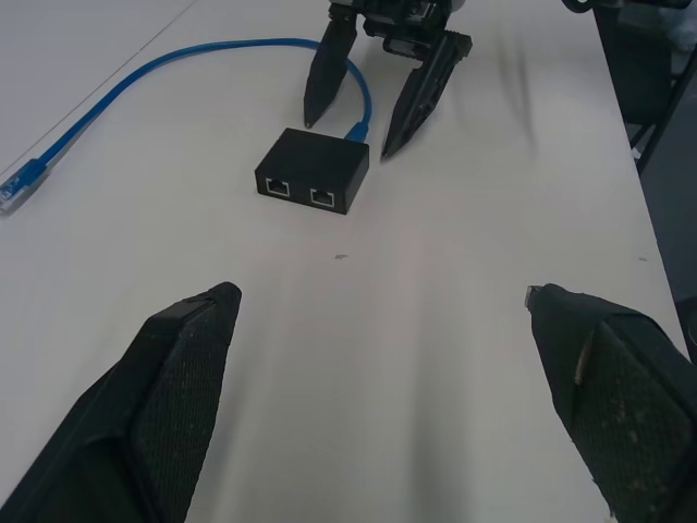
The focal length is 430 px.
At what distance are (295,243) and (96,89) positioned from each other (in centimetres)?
22.5

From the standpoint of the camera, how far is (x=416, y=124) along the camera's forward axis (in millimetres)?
257

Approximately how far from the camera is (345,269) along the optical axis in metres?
0.213

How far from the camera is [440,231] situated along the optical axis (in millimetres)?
227

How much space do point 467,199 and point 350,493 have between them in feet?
0.532

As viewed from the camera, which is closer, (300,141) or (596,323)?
(596,323)

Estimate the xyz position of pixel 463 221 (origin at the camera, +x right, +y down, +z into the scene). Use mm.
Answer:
(62, -23, 231)

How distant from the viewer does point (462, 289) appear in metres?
0.205

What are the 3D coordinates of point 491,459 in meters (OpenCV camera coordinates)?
(0.053, 0.072, 0.158)

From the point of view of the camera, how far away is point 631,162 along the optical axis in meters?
0.270

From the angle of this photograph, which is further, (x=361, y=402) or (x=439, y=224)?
(x=439, y=224)

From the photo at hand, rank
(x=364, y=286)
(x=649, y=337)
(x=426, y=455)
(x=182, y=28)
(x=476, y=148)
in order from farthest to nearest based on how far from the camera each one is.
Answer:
(x=182, y=28) > (x=476, y=148) > (x=364, y=286) > (x=426, y=455) > (x=649, y=337)

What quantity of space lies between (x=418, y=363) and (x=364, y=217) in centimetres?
8.7

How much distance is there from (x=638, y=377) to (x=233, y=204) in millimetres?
215

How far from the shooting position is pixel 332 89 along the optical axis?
0.282 m

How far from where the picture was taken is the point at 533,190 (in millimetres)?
249

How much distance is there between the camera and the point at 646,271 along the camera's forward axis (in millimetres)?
217

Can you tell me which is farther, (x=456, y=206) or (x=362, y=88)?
(x=362, y=88)

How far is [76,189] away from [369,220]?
0.174 meters

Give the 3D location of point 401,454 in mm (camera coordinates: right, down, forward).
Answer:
(20, 71, 160)

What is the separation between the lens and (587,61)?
0.348 m

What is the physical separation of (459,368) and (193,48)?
33.1 centimetres

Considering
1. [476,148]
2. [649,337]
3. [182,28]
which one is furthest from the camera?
[182,28]
